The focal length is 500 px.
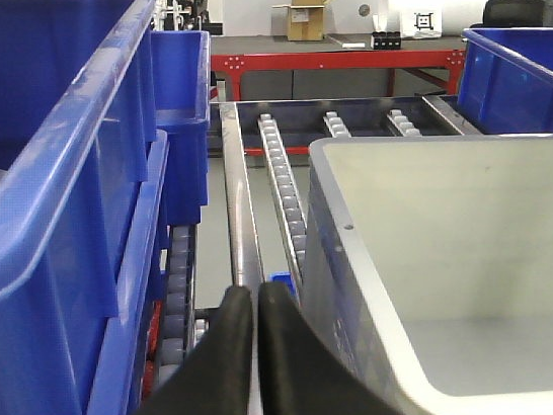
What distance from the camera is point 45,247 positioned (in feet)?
0.530

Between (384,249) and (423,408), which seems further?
(384,249)

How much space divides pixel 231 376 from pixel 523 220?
1.644 ft

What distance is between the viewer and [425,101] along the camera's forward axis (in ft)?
3.510

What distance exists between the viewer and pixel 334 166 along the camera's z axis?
44.5 centimetres

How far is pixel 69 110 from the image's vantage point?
0.236 metres

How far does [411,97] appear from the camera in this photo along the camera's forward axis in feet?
3.530

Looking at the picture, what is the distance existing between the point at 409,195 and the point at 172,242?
31.3 cm

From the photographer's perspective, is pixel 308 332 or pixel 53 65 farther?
pixel 53 65

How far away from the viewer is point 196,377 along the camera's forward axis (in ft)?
0.260

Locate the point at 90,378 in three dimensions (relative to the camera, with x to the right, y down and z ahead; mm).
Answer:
(-100, 92, 271)

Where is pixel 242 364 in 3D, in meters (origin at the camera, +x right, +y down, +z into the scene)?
(-0.006, 0.027, 0.086)

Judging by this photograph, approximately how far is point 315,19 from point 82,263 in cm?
246.8

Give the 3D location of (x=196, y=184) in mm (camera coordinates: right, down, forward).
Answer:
(-105, -30, 655)

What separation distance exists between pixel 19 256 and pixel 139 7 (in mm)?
376

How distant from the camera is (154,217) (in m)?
0.427

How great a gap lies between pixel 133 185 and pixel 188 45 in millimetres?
543

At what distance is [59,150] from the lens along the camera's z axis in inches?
7.83

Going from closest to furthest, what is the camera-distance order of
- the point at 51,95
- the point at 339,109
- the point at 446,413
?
the point at 446,413 → the point at 51,95 → the point at 339,109

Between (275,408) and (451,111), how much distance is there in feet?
3.411

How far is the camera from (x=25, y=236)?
151 mm

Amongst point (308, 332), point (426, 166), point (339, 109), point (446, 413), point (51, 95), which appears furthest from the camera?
point (339, 109)

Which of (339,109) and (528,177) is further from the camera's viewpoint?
(339,109)
